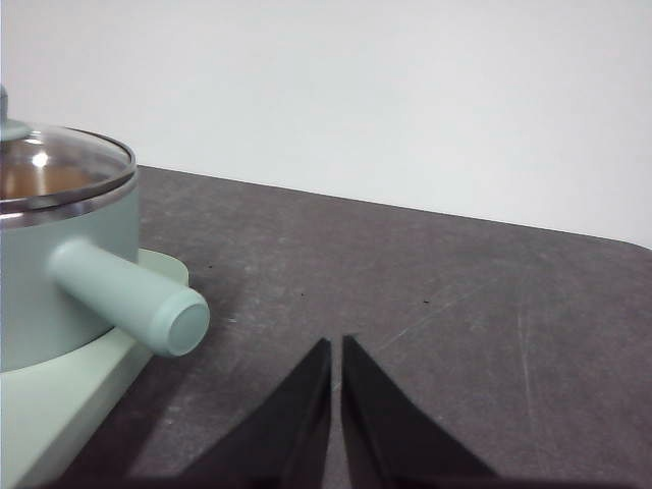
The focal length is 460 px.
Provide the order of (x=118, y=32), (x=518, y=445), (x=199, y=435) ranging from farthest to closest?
(x=118, y=32), (x=518, y=445), (x=199, y=435)

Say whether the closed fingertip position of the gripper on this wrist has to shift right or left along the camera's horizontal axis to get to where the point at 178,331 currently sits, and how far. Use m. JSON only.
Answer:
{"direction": "left", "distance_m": 0.068}

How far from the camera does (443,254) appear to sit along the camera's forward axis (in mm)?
588

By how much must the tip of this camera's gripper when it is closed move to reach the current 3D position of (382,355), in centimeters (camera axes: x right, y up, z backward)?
(3.9, -6.3, -25.8)

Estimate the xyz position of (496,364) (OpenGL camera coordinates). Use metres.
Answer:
(0.138, -0.103, -0.391)

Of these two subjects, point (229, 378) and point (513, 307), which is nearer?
point (229, 378)

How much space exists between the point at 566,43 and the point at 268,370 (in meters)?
0.585

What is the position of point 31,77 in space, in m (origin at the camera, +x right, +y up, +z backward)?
(-0.473, 0.258, -0.717)

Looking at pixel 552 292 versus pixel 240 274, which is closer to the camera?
pixel 240 274

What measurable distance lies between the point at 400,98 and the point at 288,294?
0.374 m

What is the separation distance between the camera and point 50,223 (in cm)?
22.2

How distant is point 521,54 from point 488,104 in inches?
2.95

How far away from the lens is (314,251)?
0.546m

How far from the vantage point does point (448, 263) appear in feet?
1.847

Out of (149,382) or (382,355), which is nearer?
(149,382)

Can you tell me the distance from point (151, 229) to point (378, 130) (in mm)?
356

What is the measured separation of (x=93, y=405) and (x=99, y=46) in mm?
631

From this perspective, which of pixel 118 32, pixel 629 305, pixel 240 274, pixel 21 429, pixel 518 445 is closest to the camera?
pixel 21 429

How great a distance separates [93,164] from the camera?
309 millimetres

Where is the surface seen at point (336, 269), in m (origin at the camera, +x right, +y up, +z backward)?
(0.003, -0.029, -0.510)

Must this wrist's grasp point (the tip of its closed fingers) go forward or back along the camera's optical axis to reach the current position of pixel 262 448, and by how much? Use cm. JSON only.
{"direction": "back", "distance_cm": 5.0}

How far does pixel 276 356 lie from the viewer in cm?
36.2

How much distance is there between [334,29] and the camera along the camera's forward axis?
2.115 ft

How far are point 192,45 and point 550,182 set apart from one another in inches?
22.48

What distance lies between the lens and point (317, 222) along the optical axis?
62.8cm

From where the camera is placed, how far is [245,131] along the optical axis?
716 millimetres

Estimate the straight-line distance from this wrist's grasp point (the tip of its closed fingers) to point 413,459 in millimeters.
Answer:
55
